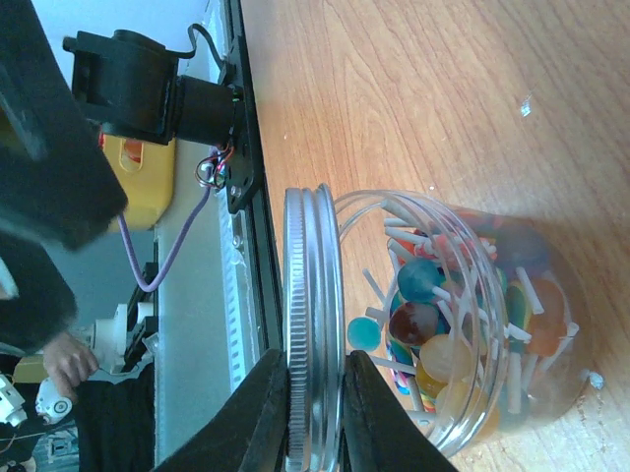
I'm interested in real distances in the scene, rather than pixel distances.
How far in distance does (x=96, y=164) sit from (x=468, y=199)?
13.6cm

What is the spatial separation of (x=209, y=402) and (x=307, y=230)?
399mm

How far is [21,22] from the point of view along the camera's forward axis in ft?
0.246

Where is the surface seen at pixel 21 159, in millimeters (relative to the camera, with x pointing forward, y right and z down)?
(66, -51, -13)

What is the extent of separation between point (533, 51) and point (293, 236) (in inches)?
4.68

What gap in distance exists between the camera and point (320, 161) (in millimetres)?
262

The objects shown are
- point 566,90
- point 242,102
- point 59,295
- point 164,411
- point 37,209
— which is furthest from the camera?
point 164,411

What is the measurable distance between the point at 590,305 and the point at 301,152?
210mm

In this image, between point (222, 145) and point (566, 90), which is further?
point (222, 145)

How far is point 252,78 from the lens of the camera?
1.264ft

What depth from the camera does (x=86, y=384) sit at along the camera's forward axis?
93.9 centimetres

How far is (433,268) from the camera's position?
114mm

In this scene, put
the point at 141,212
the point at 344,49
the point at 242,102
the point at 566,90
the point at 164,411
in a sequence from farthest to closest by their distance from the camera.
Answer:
the point at 141,212, the point at 164,411, the point at 242,102, the point at 344,49, the point at 566,90

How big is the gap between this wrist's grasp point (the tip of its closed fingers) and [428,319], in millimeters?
39

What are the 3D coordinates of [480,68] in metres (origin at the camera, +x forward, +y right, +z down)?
(0.159, 0.069, -0.069)

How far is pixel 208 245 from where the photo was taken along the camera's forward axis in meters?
0.473

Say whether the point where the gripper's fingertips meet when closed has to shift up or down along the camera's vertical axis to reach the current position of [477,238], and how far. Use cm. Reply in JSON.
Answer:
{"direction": "up", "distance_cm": 3.3}

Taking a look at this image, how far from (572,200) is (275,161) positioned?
0.236m

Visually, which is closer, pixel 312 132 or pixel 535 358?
pixel 535 358

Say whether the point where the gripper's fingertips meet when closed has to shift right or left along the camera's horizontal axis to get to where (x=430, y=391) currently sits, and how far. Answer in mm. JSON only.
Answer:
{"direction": "right", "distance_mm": 33}

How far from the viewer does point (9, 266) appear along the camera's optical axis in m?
0.097

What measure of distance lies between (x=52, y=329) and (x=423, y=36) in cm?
19.4

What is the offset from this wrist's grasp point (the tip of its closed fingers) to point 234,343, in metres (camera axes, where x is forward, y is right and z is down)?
(0.275, -0.079, 0.070)

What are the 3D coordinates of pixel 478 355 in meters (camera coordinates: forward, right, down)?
(0.103, 0.044, 0.032)

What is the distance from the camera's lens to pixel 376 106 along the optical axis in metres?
0.216

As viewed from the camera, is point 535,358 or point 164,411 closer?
point 535,358

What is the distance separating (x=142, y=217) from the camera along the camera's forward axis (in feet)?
2.391
